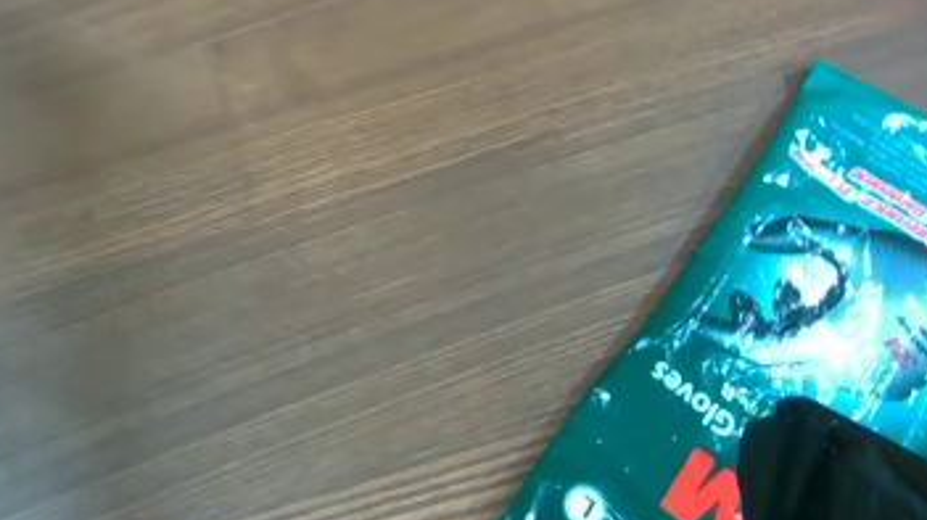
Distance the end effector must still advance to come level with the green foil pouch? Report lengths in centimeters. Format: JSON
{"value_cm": 23.0}

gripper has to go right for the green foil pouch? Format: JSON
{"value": true}

